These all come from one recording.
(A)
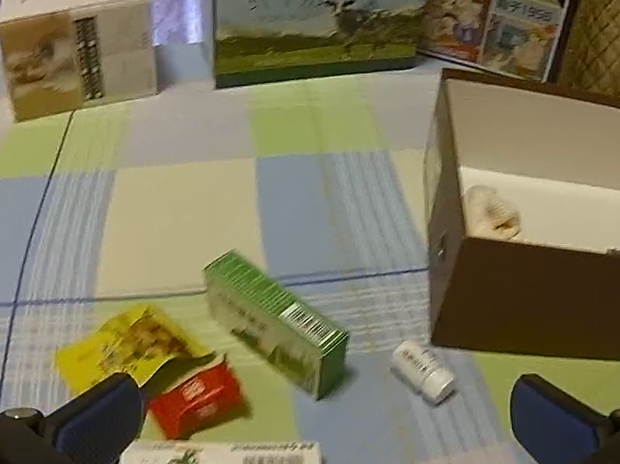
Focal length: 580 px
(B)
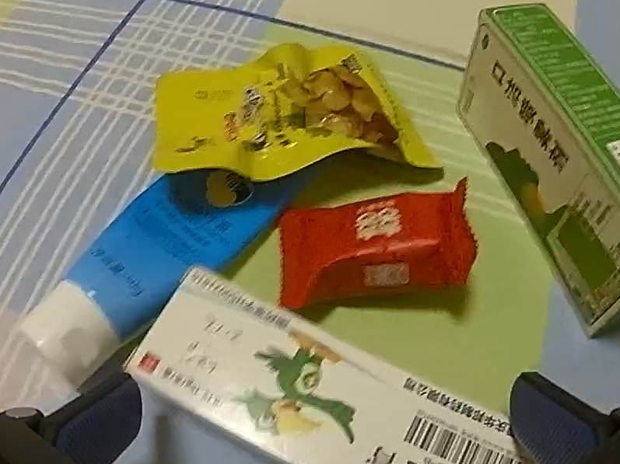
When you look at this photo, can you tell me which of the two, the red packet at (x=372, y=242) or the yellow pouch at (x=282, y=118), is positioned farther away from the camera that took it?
The yellow pouch

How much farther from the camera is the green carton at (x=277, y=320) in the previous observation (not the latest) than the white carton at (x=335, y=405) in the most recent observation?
9.2 inches

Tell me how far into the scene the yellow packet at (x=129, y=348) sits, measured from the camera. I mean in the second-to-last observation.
15.7 inches

